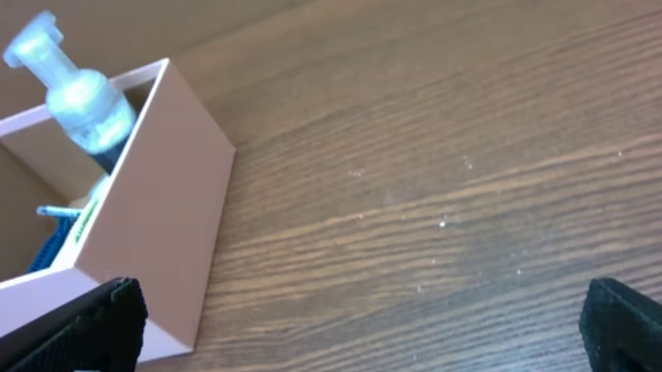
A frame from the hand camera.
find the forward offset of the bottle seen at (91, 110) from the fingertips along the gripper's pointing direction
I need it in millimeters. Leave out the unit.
214
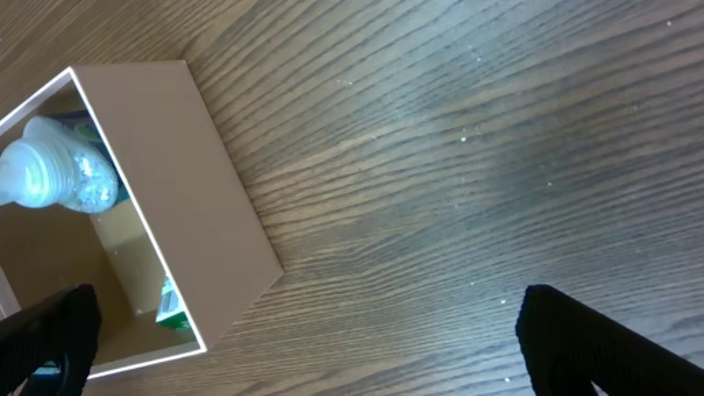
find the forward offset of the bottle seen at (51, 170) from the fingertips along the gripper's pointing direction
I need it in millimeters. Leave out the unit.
154
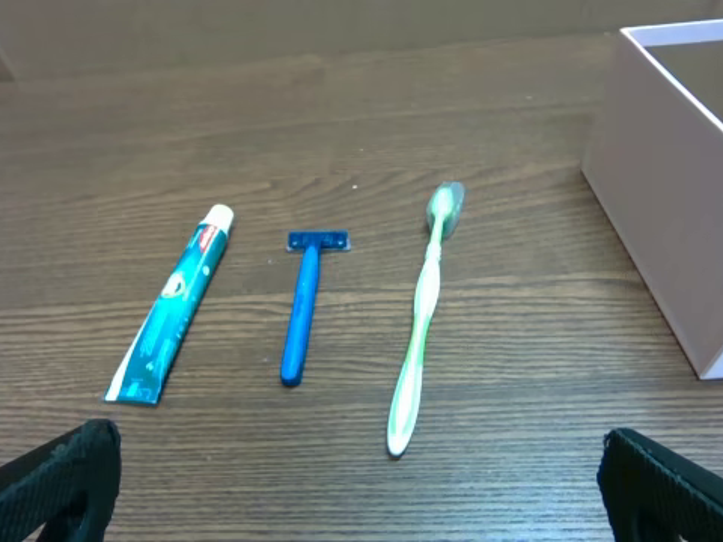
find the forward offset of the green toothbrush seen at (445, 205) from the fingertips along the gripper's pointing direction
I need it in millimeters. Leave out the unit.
240
